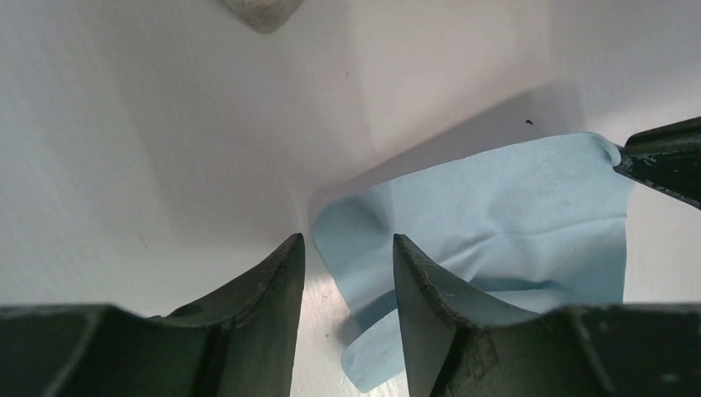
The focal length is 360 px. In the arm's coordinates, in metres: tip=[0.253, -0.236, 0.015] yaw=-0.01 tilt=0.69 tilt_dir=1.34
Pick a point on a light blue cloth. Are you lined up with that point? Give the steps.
Light blue cloth: pixel (512, 212)
Spot straight below the gripper: (345, 238)
Gap right in the image: about 0.076 m
Gap up in the image: about 0.009 m
Image right, in the arm's axes = (cos(yaw), sin(yaw)) = (cos(-0.01), sin(-0.01)) = (1.000, -0.010)
Image up, in the arm's axes = (-sin(yaw), cos(yaw)) = (0.010, 1.000)
Move = gap right * image right + gap up * image up = 0.076 * (1.000, -0.010) + 0.009 * (0.010, 1.000) = (0.076, 0.008) m
New position = tip + move = (0.253, -0.236) + (0.076, 0.008) = (0.329, -0.228) m
Length of the move = sqrt(0.076^2 + 0.008^2) = 0.076 m
Lined up (within 0.02 m)? 0.076 >= 0.02, so no
